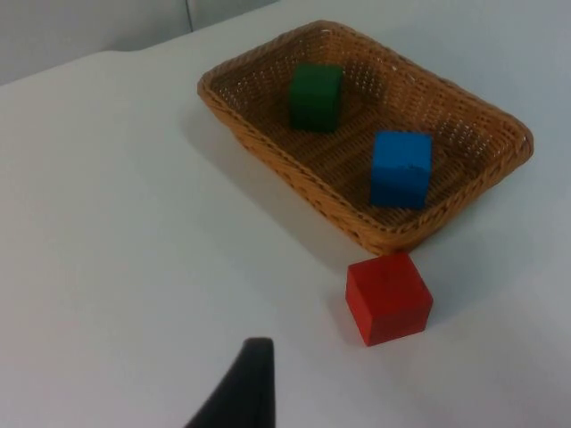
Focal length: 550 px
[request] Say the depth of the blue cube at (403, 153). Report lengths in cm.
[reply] 47.8 cm
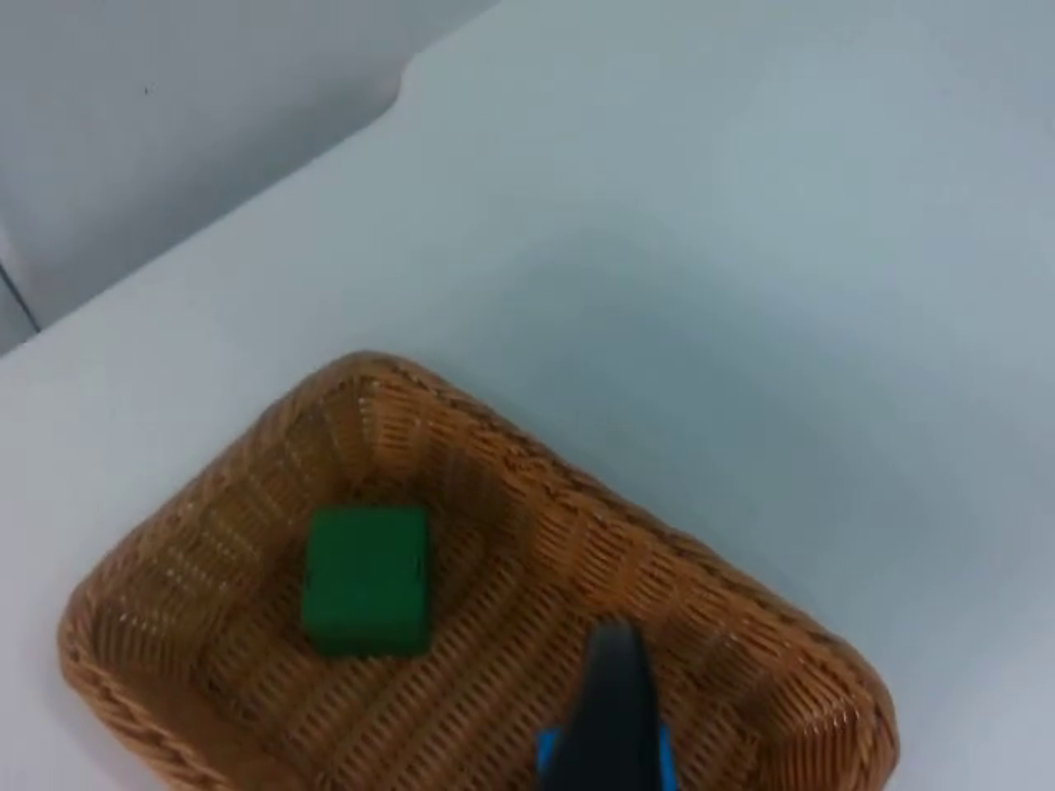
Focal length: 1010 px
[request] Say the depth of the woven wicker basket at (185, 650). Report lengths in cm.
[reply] 43.9 cm
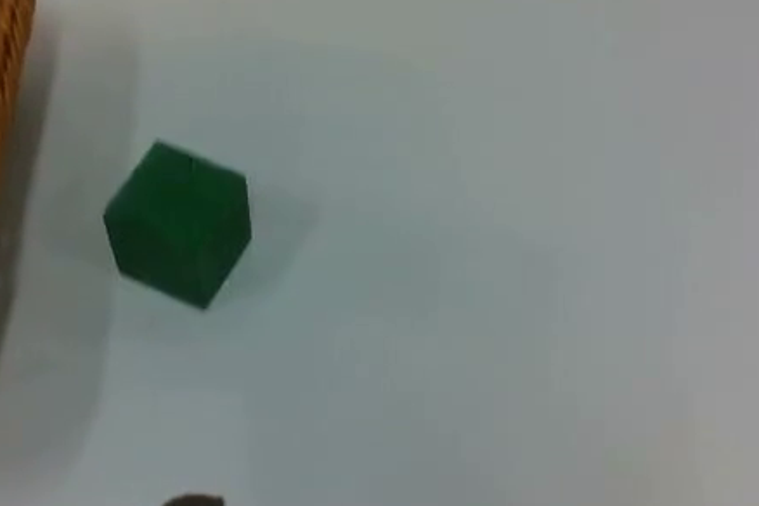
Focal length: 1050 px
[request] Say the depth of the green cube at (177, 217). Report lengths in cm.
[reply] 47.4 cm
